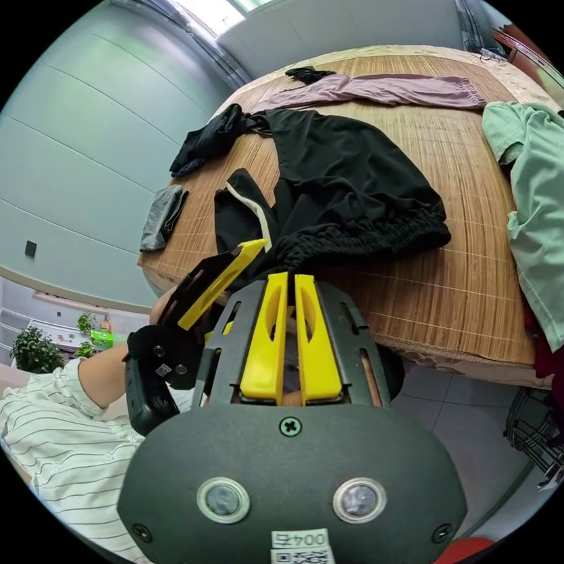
The spot at pixel x=421, y=286 lies at roughly 0.298 m from the camera.
From where the picture was taken, the spot at pixel x=274, y=206 is about 0.523 m away.
The photo places the spot at pixel x=163, y=198 at a depth of 0.911 m.
For the spot at pixel x=269, y=114 versus the spot at pixel x=167, y=178, closer to the camera is the spot at pixel x=269, y=114.
Ranking the spot at pixel x=404, y=132 and the spot at pixel x=125, y=269 by depth, the farther comes out as the spot at pixel x=125, y=269.
The distance from the spot at pixel x=421, y=286 to the spot at pixel x=163, y=198 is 1.233 m.
